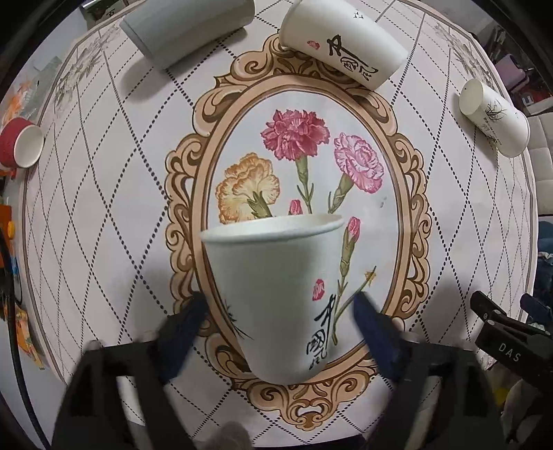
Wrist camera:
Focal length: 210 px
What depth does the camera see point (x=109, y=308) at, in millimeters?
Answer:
I'd estimate 145 mm.
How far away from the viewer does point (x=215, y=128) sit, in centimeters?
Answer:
The depth is 14.2 cm.
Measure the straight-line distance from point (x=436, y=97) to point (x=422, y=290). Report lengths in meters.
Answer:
Approximately 0.203 m.
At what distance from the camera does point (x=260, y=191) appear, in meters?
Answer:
The depth is 0.144 m.
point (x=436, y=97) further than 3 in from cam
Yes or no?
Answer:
yes
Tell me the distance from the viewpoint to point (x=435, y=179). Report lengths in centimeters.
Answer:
Somewhere near 14.7 cm.
